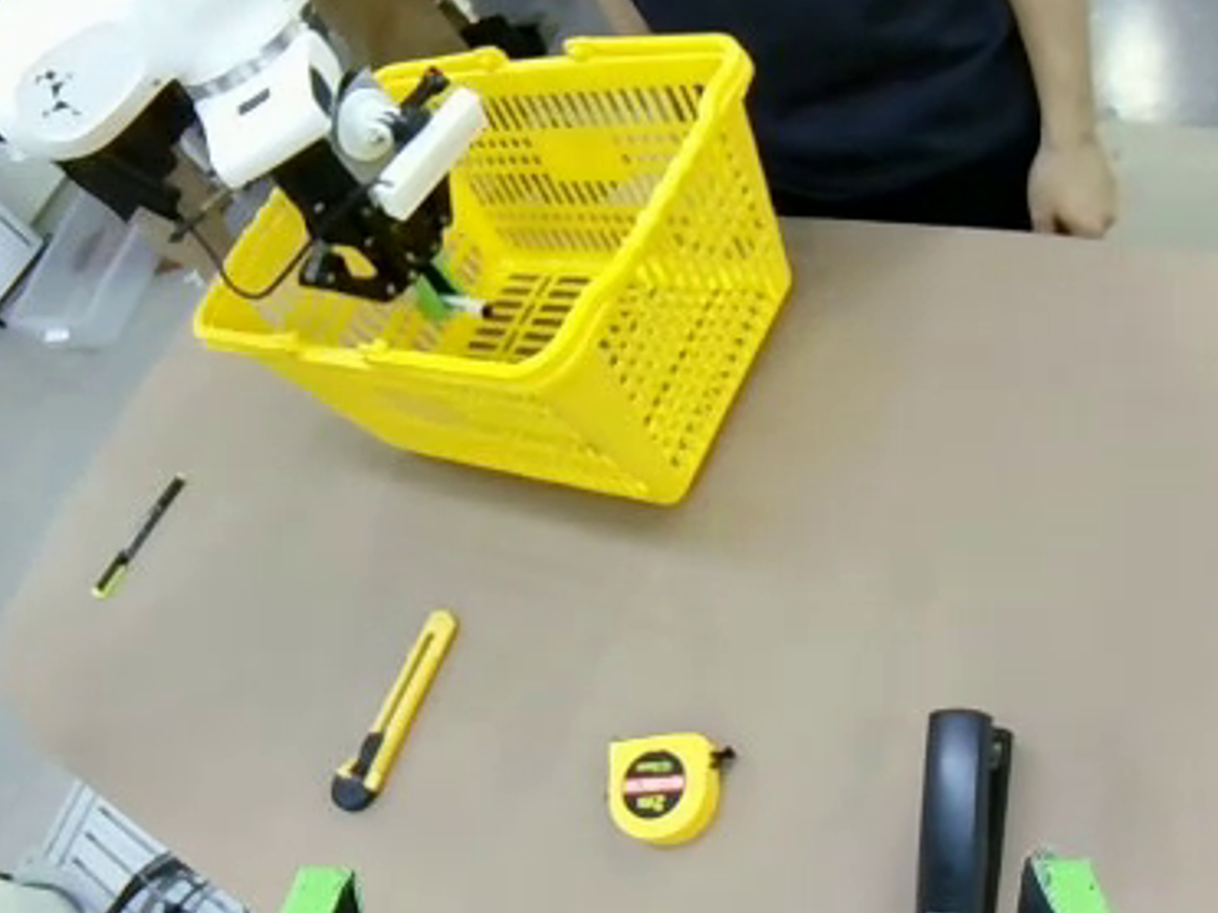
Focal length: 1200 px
Does a 27 millimetres opening suffice to grasp the tape measure seen at column 661, row 783 across its width? (Y/N) N
What's the spatial distance between the yellow basket seen at column 572, row 149 and the yellow utility knife seen at column 362, row 776? 443 millimetres
For this photo, is the yellow utility knife seen at column 362, row 776 or the tape measure seen at column 661, row 783 closer to the camera? The tape measure
